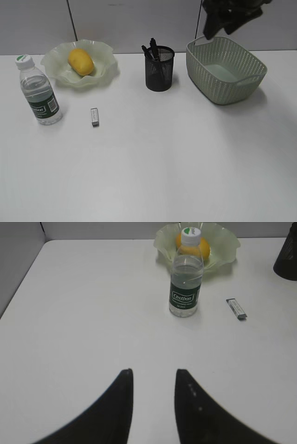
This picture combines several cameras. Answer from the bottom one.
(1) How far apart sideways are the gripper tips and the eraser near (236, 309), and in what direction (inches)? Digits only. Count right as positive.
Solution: +7.0
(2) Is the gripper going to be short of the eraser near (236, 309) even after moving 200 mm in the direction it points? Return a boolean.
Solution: true
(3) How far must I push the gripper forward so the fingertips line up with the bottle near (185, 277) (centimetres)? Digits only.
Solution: 30.6
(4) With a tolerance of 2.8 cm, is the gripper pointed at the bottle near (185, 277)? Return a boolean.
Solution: false
